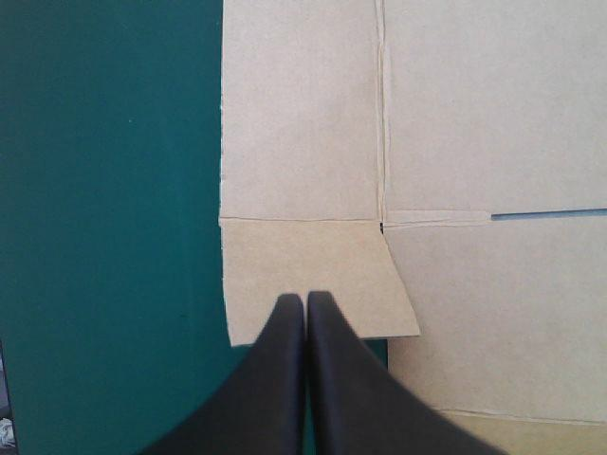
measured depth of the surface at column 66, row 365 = 35.1cm
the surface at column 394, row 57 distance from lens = 29.3cm
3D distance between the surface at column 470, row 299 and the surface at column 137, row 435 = 23.6cm
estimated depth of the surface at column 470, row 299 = 25.5cm
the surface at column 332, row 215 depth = 29.0cm
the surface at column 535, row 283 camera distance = 24.5cm
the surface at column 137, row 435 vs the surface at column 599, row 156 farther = the surface at column 137, row 435
